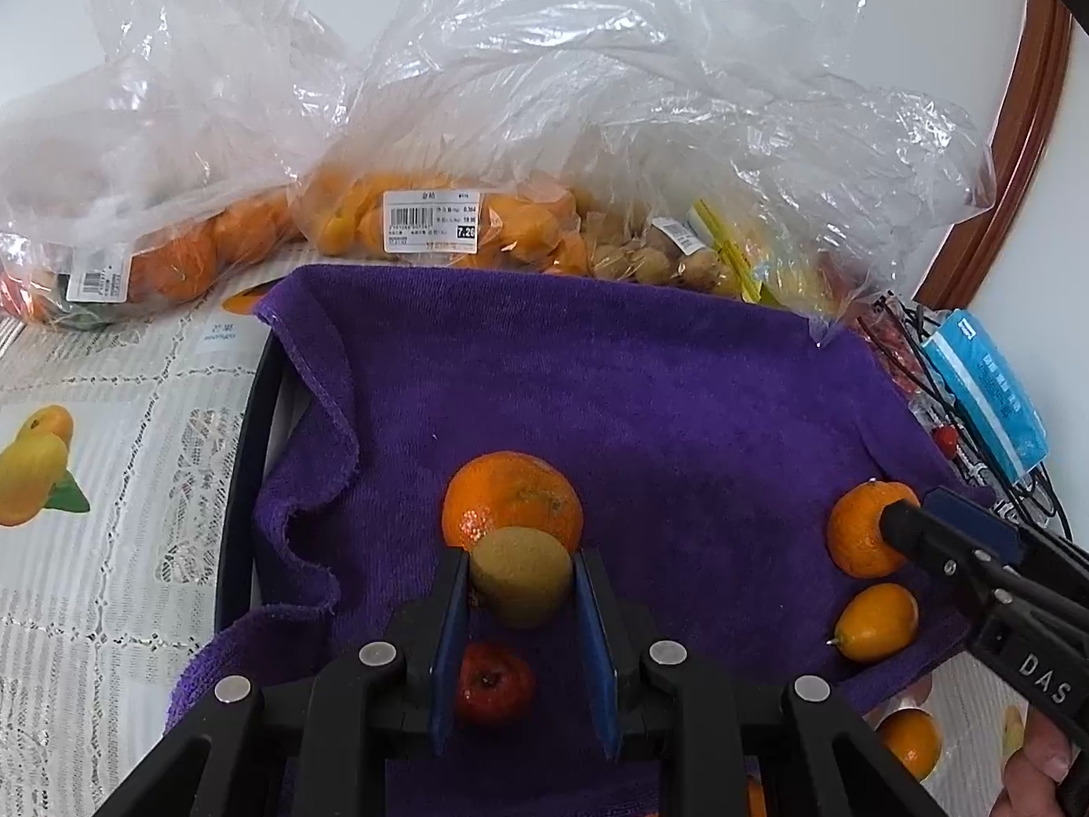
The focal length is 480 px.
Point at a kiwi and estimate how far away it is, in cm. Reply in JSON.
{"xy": [521, 575], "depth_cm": 10.9}
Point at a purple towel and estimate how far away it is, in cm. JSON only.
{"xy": [607, 381], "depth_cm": 22.3}
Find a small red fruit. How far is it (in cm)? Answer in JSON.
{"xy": [495, 683], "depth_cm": 11.0}
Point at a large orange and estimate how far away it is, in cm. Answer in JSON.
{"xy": [513, 499], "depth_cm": 13.2}
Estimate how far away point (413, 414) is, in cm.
18.5
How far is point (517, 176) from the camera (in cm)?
22.9
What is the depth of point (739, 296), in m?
0.29
